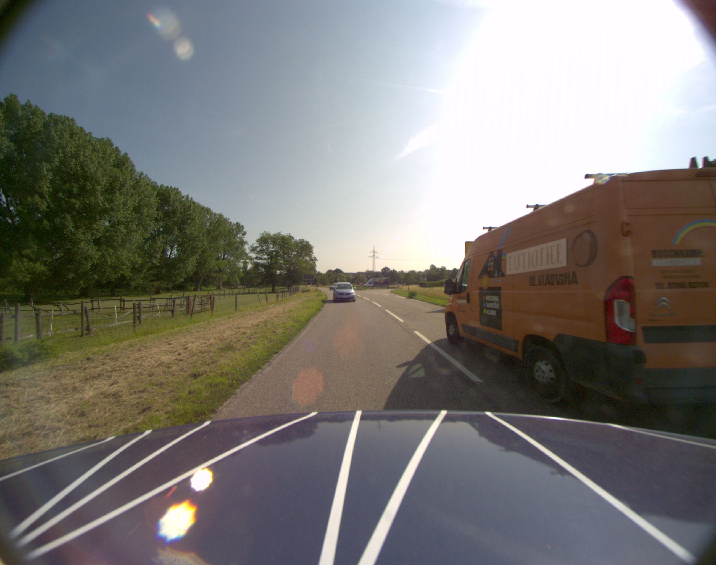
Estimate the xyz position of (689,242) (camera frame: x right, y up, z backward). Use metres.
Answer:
(2.22, 0.29, -1.69)

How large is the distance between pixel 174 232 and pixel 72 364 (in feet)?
263

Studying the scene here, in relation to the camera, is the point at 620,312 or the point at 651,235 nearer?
the point at 651,235

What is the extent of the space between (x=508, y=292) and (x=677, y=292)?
6.34 ft

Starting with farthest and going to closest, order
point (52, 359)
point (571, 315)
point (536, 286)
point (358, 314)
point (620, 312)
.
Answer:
point (358, 314)
point (52, 359)
point (536, 286)
point (571, 315)
point (620, 312)

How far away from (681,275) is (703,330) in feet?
1.25

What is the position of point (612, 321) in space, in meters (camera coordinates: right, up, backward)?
(2.21, -0.32, -2.19)

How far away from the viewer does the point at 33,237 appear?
35.1m

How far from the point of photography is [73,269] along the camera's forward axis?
40304 mm

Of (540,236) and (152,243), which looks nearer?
(540,236)

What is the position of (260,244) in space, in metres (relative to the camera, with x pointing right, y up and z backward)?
(-30.96, 12.96, -78.93)

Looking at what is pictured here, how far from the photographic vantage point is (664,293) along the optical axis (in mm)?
1833

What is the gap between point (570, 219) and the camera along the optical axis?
2.75 m

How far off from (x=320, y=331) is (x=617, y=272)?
25.0 ft

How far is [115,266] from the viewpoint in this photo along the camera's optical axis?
150ft

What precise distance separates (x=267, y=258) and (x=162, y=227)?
31.3 m

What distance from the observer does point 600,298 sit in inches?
90.7

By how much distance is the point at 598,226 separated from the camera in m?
2.38

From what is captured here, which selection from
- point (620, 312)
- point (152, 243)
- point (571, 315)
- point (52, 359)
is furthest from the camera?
point (152, 243)

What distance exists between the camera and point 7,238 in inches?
1350

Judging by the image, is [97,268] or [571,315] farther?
[97,268]

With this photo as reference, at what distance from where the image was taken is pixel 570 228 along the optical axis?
2.70 meters

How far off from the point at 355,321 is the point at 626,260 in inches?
369
